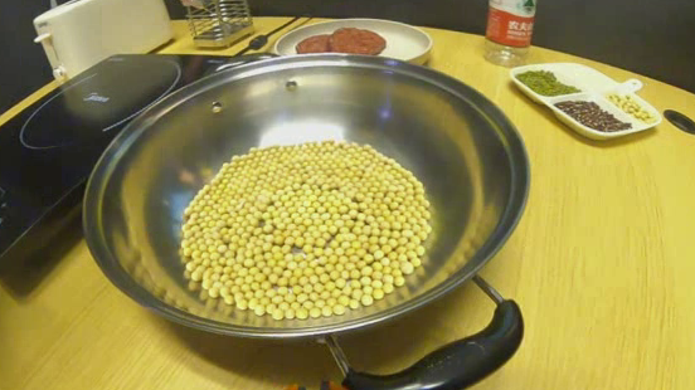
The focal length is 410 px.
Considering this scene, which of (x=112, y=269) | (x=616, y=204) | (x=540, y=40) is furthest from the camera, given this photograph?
(x=540, y=40)

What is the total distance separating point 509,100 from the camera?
42.6 cm

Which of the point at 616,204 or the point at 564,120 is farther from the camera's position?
the point at 564,120

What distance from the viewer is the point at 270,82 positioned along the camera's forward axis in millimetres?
312

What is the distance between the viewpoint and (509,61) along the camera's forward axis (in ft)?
1.606

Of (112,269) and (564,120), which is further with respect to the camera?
(564,120)

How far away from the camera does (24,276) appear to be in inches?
9.38

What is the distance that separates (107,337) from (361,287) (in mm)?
164

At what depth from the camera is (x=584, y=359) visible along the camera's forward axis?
0.184 m

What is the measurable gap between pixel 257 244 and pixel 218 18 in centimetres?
50.7

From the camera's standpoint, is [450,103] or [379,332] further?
[450,103]

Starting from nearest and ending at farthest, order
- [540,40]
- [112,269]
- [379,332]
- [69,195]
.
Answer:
1. [112,269]
2. [379,332]
3. [69,195]
4. [540,40]

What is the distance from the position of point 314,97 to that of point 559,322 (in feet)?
0.845

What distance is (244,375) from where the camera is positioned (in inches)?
7.48

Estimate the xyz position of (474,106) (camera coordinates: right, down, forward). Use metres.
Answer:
(0.085, -0.068, 0.254)

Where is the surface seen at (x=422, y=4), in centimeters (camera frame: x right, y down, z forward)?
(13.4, -36.7, 60.8)

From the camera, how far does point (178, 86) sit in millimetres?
364

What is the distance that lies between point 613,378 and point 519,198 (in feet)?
0.441

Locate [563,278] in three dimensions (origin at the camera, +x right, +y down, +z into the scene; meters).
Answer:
(0.143, 0.058, 0.232)

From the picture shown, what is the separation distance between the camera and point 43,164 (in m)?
0.274

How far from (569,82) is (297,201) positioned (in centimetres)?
39.1

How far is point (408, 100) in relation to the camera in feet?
0.970

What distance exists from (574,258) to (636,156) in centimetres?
19.2
